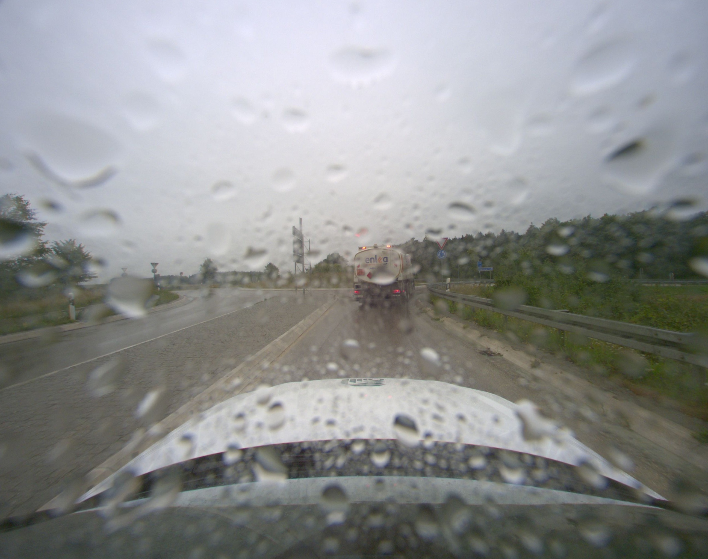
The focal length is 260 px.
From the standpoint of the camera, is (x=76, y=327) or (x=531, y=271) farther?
(x=531, y=271)

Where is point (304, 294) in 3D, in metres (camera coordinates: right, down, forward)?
(-3.31, 1.02, 16.02)

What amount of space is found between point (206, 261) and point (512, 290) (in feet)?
182

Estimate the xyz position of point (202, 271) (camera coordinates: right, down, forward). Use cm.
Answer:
(-3082, -120, 5213)

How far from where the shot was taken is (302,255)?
59.1ft

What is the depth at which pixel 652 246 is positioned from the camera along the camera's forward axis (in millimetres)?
47106

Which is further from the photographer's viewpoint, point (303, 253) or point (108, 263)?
point (108, 263)

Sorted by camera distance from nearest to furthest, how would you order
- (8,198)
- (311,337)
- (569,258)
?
(311,337), (8,198), (569,258)

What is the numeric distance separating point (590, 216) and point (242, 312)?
62.4 metres

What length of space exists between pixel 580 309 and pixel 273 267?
195 ft

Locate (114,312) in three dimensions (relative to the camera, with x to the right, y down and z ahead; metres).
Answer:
(-10.99, 1.54, 11.90)

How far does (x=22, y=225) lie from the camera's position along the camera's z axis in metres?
14.7

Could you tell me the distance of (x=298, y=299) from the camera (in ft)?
50.3

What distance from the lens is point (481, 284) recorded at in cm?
2166

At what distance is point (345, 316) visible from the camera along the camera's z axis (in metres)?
12.8

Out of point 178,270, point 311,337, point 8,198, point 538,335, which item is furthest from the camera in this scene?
point 178,270

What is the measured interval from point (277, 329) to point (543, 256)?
26.2 meters

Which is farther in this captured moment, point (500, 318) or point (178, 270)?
point (178, 270)

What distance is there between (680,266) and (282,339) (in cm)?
6883

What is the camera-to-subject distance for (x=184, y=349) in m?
5.04

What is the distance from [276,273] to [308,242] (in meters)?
45.5

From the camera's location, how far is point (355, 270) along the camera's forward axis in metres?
13.1

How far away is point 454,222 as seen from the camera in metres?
16.7
